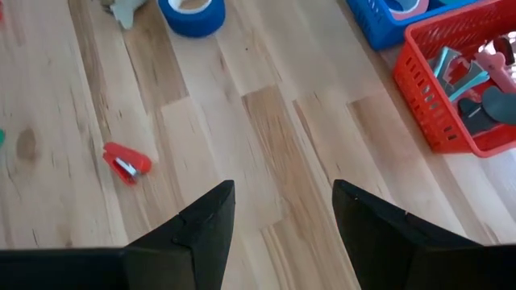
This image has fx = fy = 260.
Give me the width of the red stapler at (130, 163), please.
=> 2.4 cm
How long does the red stapler at (130, 163) measure from end to end?
=> 3.9 cm
Give me the direct distance from the red stapler at (130, 163) to the blue basket at (382, 28).
=> 24.6 cm
